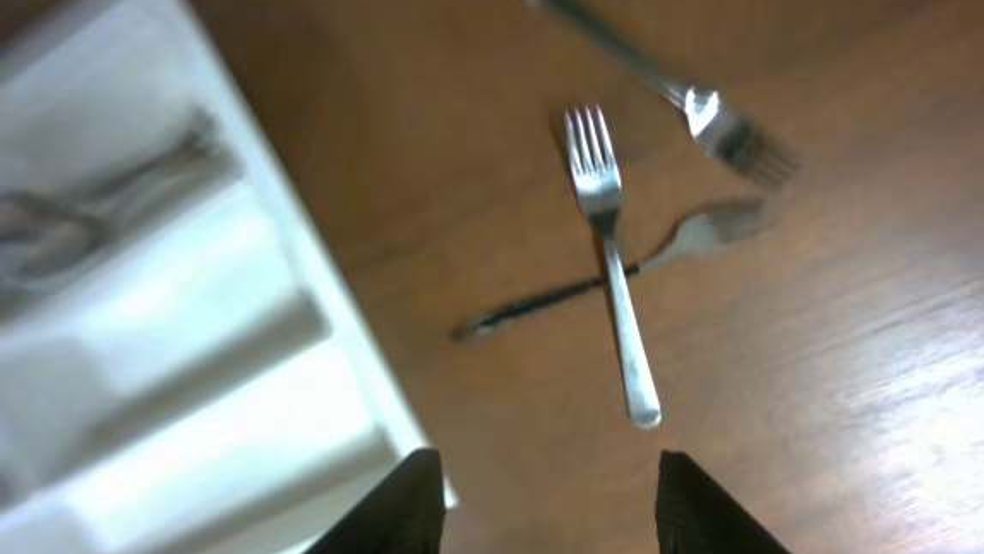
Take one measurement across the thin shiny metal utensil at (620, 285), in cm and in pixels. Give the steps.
Real size ≈ 19.5 cm
Edge pixels: (580, 108), (653, 425)
Apparent size = √((653 − 580)² + (425 − 108)²) = 325 px
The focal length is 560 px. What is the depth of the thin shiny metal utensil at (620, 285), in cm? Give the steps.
Distance from the camera = focal length × real size / apparent size = 560 × 19.5 / 325 = 33.6 cm
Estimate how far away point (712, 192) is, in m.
0.317
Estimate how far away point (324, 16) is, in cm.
33.2
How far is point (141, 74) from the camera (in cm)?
32.6
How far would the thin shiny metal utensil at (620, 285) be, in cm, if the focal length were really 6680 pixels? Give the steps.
Distance from the camera = focal length × real size / apparent size = 6680 × 19.5 / 325 = 400.8 cm
